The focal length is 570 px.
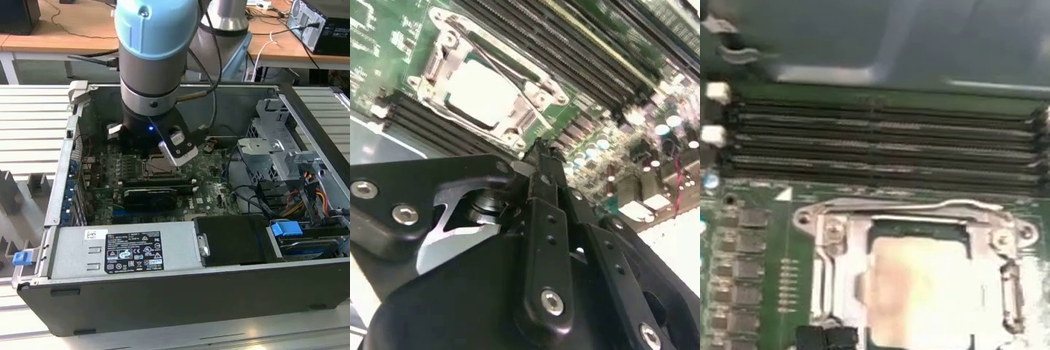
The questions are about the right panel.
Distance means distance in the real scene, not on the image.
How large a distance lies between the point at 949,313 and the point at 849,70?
0.112 meters

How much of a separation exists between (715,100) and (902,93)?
8.5 cm

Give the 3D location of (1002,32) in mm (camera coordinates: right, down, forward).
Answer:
(48, -55, 221)

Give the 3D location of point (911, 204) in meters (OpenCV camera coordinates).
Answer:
(0.015, 0.012, 0.246)

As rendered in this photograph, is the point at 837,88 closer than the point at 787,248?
No

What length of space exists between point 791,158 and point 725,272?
0.185ft

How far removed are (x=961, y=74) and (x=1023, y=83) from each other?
30 mm

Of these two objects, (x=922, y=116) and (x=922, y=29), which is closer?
(x=922, y=29)

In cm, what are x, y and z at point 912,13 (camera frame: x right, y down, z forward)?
(1.4, -6.0, 20.9)

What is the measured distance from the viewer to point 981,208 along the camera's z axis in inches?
9.79

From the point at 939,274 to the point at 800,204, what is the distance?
63 millimetres

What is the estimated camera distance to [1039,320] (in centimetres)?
24.2

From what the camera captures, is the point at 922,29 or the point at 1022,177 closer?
the point at 922,29

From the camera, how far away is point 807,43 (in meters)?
0.233

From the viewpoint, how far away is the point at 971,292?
0.234 m

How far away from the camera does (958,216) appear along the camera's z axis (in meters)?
0.248

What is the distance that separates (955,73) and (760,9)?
0.092 m

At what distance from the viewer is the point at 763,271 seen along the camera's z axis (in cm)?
22.9

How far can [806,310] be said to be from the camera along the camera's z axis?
0.228 meters

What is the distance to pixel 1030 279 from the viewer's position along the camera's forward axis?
0.246 meters

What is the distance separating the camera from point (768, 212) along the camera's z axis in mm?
238
